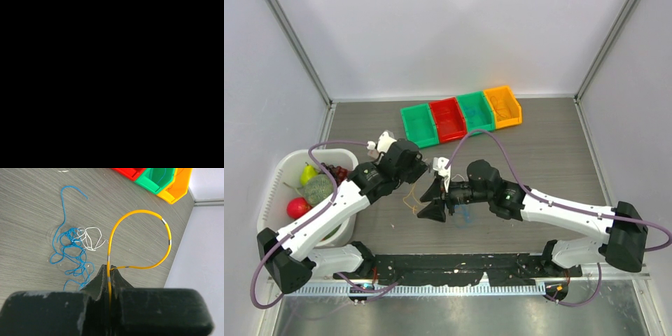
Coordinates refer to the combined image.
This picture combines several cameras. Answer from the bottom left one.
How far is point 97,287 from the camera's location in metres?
0.09

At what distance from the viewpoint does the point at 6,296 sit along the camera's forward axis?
278 millimetres

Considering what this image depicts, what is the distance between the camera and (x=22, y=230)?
273 millimetres

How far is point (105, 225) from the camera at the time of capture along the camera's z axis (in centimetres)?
40.3

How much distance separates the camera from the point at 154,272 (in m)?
0.64

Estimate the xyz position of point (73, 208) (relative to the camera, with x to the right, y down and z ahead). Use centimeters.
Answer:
(-9.3, -10.8, 33.0)

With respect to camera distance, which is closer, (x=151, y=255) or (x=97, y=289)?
(x=97, y=289)

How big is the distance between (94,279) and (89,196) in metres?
0.30

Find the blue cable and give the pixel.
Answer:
(67, 243)

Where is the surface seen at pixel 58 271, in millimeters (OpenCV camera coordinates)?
(-134, 46, 339)

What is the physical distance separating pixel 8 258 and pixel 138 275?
0.44m

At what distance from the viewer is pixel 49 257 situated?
0.32 metres

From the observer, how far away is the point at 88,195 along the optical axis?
34.8 cm

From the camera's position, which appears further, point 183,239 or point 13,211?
point 183,239

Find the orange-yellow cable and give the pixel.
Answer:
(143, 210)

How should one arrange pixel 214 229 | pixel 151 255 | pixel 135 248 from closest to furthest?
pixel 135 248 < pixel 151 255 < pixel 214 229

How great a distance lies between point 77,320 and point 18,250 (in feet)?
1.00

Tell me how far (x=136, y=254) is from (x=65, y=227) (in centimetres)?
28.8

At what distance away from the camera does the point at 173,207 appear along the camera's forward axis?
62.6 cm
